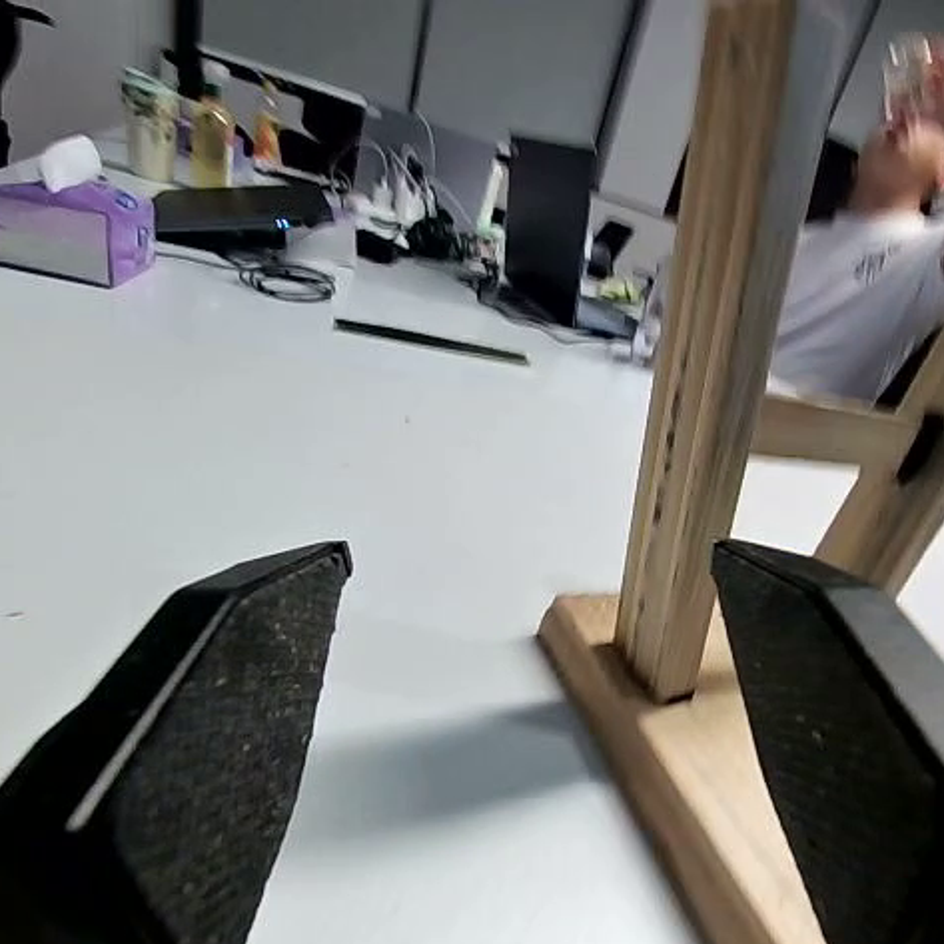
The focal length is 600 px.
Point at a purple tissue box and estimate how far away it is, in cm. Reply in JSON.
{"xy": [90, 230], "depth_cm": 48.2}
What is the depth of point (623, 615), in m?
0.235
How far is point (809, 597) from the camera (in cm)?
7.2
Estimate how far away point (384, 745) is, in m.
0.201
